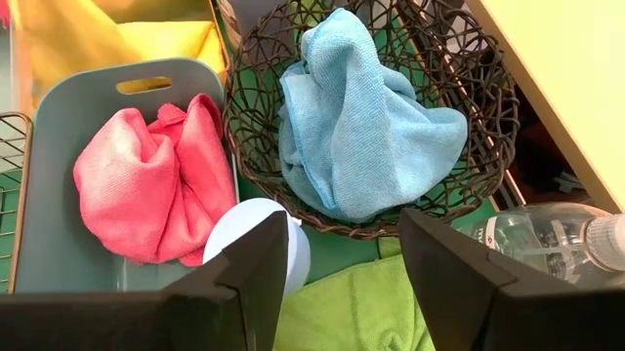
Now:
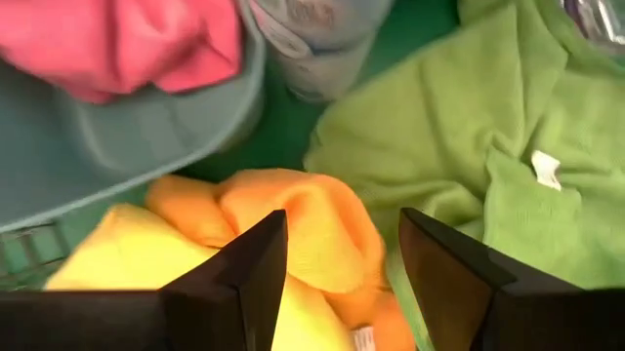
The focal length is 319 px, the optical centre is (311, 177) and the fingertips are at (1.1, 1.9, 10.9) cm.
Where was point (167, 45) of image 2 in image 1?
[193, 244]
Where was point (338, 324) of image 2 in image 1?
out of view
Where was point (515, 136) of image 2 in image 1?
[406, 340]
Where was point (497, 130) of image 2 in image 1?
[396, 333]
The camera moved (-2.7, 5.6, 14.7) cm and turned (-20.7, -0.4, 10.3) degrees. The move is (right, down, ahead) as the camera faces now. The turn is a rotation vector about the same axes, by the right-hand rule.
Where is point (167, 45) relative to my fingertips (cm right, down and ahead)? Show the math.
In image 1: (193, 244)
Lens distortion: small
Corrected for the turn = (193, 244) rotated by (20.7, 0.4, -10.3) degrees = (201, 147)
Disparity in y = 147 − 45 = 102 px
Pixels from centre = 147 − 177 = -30 px
Depth = (focal length × move down − pixels from centre × move ahead) / disparity = (319 × 5.6 − (-30) × 14.7) / 102 = (1786.4 − (-441)) / 102 = 2227.4 / 102 = 21.8 cm
Right of the camera ≈ -10.0 cm
Down from the camera ≈ -9.2 cm
From the fingertips = (right, down, depth) − fingertips = (-10.0, -9.2, 21.8) − (1.1, 1.9, 10.9) = (-11.1, -11.1, 10.9) cm
Between the fingers? no
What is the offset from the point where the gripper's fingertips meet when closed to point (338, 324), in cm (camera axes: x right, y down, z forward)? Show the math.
In image 1: out of view, so can't triangulate
Estimated depth ≈ 19.9 cm
Right of the camera = (x − centre x) × depth / focal length = (338 − 311) × 19.9 / 319 = 1.7 cm
Down from the camera = (y − centre y) × depth / focal length = (324 − 177) × 19.9 / 319 = 9.2 cm
From the fingertips = (right, down, depth) − fingertips = (1.7, 9.2, 19.9) − (1.1, 1.9, 10.9) = (0.6, 7.3, 9.0) cm
Between the fingers? no
